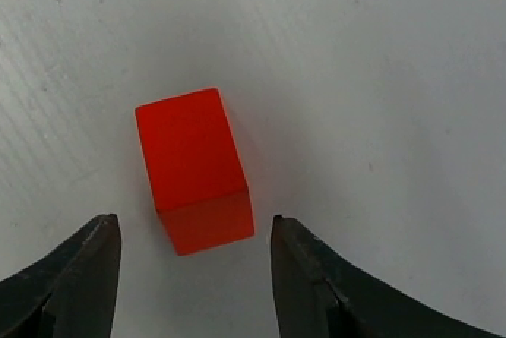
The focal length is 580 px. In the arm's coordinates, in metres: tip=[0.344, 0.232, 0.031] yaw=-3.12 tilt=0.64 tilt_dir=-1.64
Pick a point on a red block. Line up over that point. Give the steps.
Red block: pixel (193, 167)
Going straight down, the gripper lands at: (191, 221)
Error right in the picture ≈ 0.001 m
Error up in the picture ≈ 0.014 m
Picture right, in the arm's axes = (cos(yaw), sin(yaw)) = (cos(-3.12), sin(-3.12)) = (-1.000, -0.022)
Picture up, in the arm's axes = (-sin(yaw), cos(yaw)) = (0.022, -1.000)
Move = error right × picture right + error up × picture up = 0.001 × (-1.000, -0.022) + 0.014 × (0.022, -1.000) = (-0.001, -0.014) m
New position = tip + move = (0.344, 0.232) + (-0.001, -0.014) = (0.343, 0.218) m
Distance to move = √((-0.001)² + (-0.014)²) = 0.014 m
Already lined up (within 0.02 m)? 0.014 < 0.02, so yes
